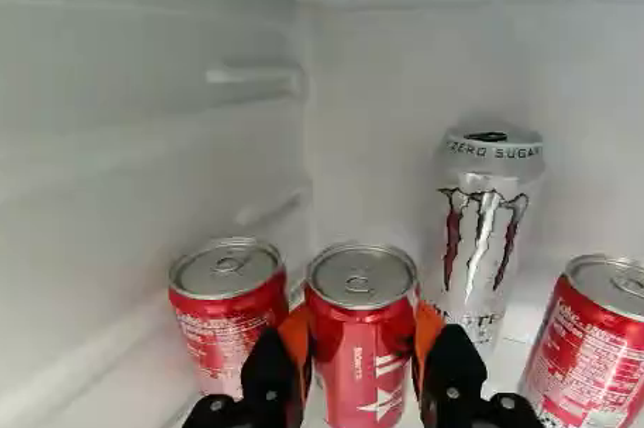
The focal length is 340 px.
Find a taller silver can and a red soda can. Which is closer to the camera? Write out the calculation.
Taller silver can: pixel (491, 166), depth ≈ 17.7 cm
Red soda can: pixel (362, 286), depth ≈ 14.1 cm
Comparison: 14.1 < 17.7
Closer to the camera: red soda can
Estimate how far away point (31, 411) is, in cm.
12.9
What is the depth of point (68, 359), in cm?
14.1
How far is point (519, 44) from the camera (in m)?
0.203
